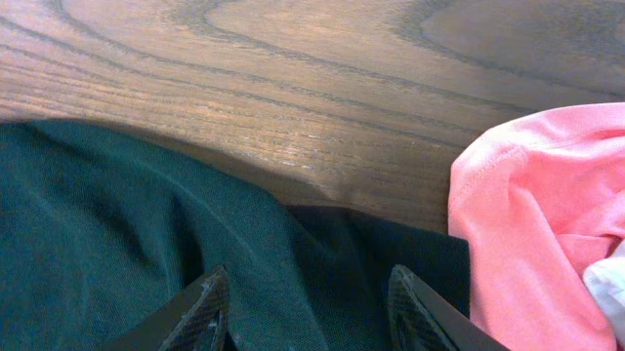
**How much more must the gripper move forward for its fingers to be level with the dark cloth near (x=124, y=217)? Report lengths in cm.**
Roughly 6.8 cm.

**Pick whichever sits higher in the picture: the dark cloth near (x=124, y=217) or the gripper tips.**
The dark cloth near (x=124, y=217).

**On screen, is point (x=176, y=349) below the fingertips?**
Yes.

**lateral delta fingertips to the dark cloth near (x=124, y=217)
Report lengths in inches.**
3.8 in to the left.

